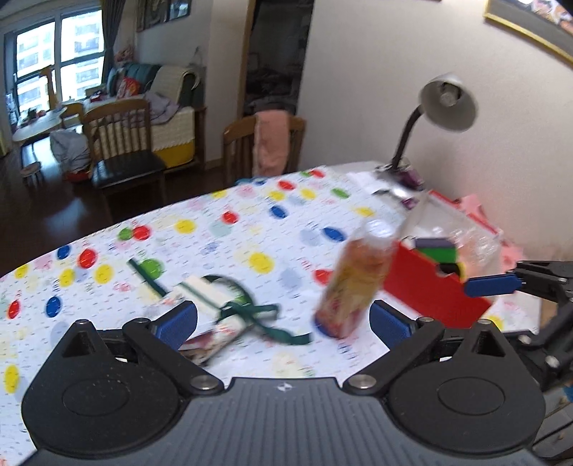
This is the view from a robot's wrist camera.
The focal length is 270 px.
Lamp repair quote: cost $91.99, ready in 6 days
Q: Camera distance of the red box at (435, 287)?
A: 38.5 cm
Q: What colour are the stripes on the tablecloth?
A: The tablecloth has no stripes; it is patterned with coloured dots.
Q: Of the desk lamp at (441, 115) and the surface at (437, 150), which one is farther from the camera?
A: the surface at (437, 150)
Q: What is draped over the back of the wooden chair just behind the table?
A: A pink cloth is draped over the back of that chair.
Q: Of the surface at (290, 148) and the surface at (73, 165), which lies nearer to the camera?
A: the surface at (290, 148)
Q: Depth reading at the point at (353, 283)?
A: 31.1 cm
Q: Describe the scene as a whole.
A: A black gripper reaches over a table in a room with wooden chairs and a bright window in the background. Several items sit on the table, including a tapered cylinder, an open container and a lamp. More furniture stands against the far wall.
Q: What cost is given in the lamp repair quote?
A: $91.99
